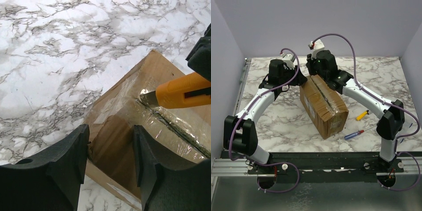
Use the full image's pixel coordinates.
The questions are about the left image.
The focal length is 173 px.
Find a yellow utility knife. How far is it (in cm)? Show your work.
Pixel: (183, 89)
Opposite edges: (184, 76), (188, 107)
Span in pixels = √((188 − 184)² + (107 − 76)²) = 31 px
Physical span ≈ 2.2 cm
Depth = focal length × physical span / span in pixels = 173 × 2.2 / 31 = 12.3 cm
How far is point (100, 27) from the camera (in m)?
0.41
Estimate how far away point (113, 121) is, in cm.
14.7
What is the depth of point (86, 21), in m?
0.40
